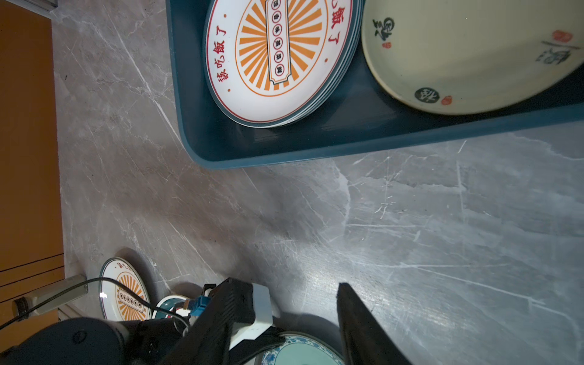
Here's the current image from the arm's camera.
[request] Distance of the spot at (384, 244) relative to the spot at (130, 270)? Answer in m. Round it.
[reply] It comes to 0.45 m.
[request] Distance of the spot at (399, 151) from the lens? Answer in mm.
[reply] Close to 198 mm.
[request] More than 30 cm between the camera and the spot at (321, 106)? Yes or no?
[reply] no
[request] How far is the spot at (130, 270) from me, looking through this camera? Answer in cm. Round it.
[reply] 39 cm or so.
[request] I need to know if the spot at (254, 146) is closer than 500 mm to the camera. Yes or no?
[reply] yes
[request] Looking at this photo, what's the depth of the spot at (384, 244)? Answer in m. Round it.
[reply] I'd estimate 0.21 m.
